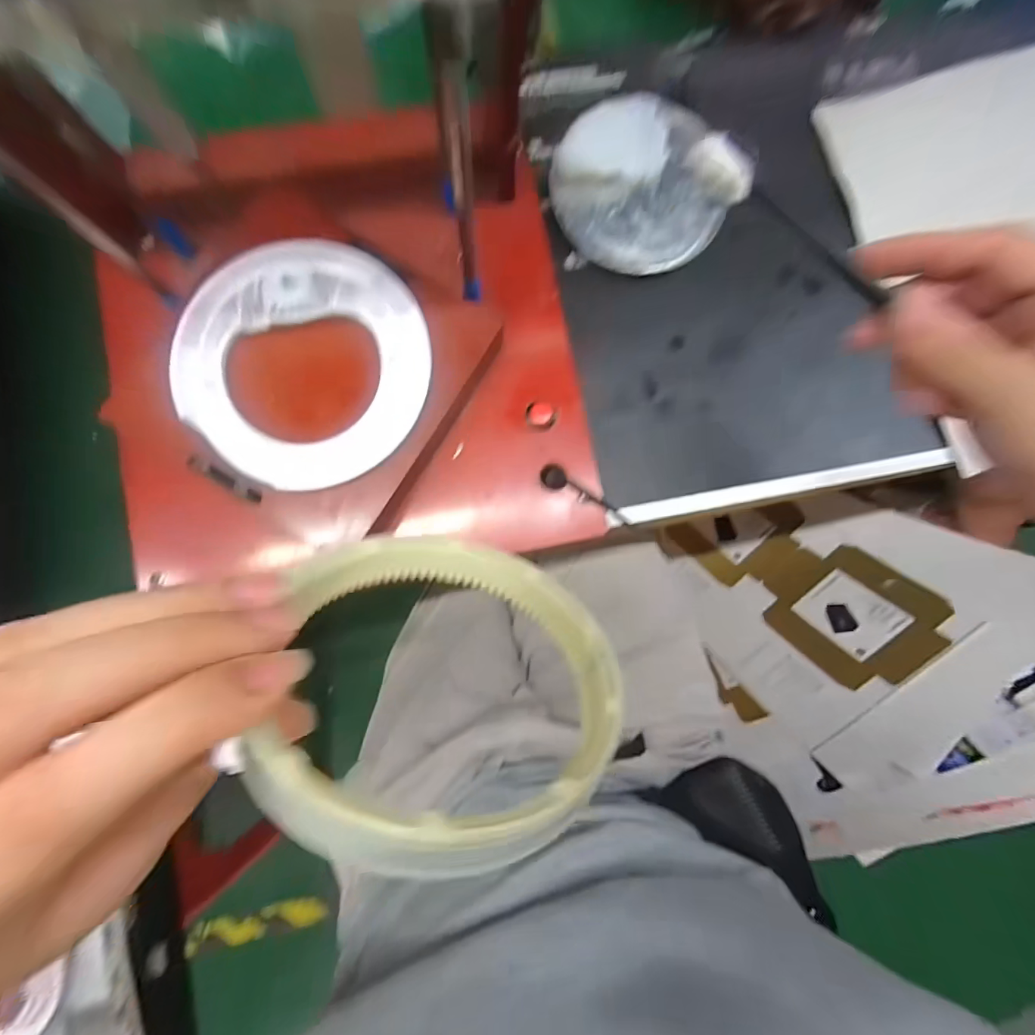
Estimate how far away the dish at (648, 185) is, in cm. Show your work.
Edges: (637, 93), (637, 277)
Physical size ≈ 13.8 cm
Size in the image = 277 - 93 = 184 px
Focal length ≈ 460 px
Depth = focal length × physical size / size in the image = 460 × 13.8 / 184 = 34.5 cm
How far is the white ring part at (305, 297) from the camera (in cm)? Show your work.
Edges: (167, 366), (431, 366)
Physical size ≈ 14.4 cm
Size in the image = 431 - 167 = 264 px
Depth = focal length × physical size / size in the image = 460 × 14.4 / 264 = 25.1 cm
